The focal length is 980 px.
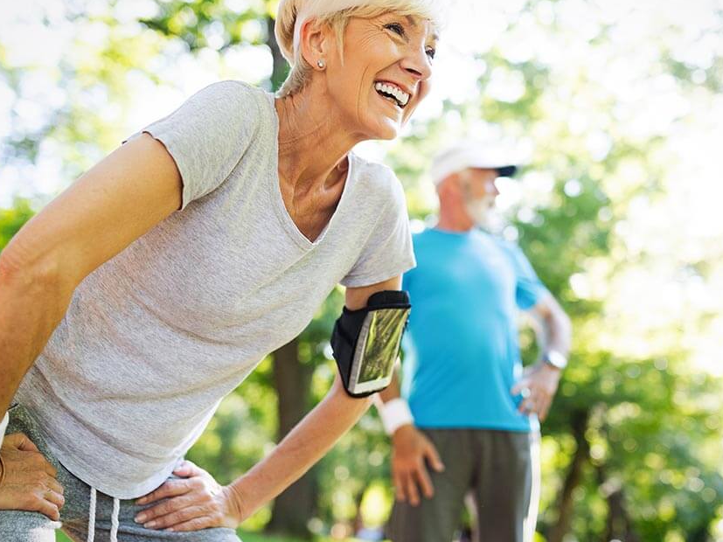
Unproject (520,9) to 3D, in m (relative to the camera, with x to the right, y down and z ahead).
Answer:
(2.04, -3.35, 12.44)

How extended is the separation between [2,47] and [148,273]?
519 inches

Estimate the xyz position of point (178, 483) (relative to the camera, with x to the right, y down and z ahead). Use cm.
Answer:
(-35, 41, 191)

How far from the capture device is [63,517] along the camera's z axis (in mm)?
1761

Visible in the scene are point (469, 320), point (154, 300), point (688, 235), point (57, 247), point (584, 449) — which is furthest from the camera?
point (584, 449)

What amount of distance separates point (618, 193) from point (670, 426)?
6.84 m

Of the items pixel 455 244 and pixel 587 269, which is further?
pixel 587 269

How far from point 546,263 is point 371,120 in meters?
14.5

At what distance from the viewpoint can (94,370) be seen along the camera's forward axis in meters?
1.68

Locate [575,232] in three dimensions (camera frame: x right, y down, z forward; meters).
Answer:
(3.56, -0.65, 16.16)

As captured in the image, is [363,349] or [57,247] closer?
[57,247]

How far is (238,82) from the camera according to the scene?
1.63 metres

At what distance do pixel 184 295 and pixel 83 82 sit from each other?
13586mm

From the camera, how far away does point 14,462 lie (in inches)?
63.4

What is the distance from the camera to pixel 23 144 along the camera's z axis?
48.9ft

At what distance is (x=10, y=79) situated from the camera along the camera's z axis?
47.4 feet

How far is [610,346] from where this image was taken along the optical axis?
59.3 feet

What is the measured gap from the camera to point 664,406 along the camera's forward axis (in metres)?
18.7

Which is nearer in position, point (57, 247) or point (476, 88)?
point (57, 247)

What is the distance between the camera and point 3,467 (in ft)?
5.21

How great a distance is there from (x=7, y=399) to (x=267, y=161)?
1.86 ft

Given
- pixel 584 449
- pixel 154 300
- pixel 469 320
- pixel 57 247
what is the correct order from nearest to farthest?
pixel 57 247, pixel 154 300, pixel 469 320, pixel 584 449

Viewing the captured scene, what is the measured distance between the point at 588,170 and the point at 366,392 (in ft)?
45.1
